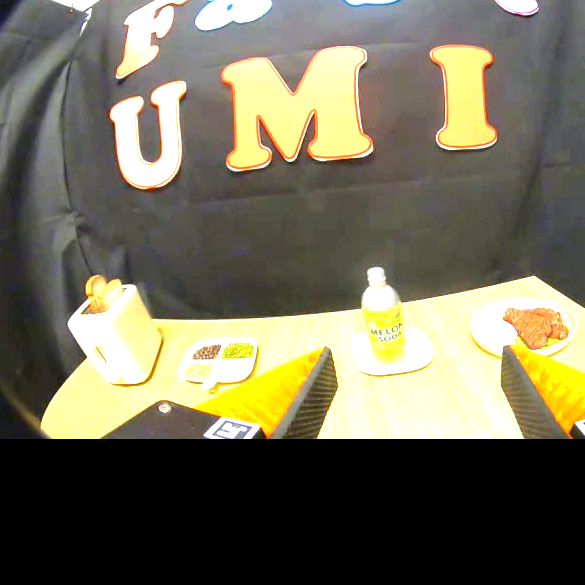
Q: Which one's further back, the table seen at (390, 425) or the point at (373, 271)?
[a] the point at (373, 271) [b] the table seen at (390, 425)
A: a
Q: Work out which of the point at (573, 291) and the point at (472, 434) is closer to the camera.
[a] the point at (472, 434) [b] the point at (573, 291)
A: a
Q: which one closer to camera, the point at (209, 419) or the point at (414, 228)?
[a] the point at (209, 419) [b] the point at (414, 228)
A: a
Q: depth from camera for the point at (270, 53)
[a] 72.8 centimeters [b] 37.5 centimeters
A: a
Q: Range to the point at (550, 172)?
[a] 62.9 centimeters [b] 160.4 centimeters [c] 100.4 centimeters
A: a
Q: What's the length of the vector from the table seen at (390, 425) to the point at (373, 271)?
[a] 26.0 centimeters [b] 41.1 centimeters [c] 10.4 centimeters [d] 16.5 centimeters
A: a
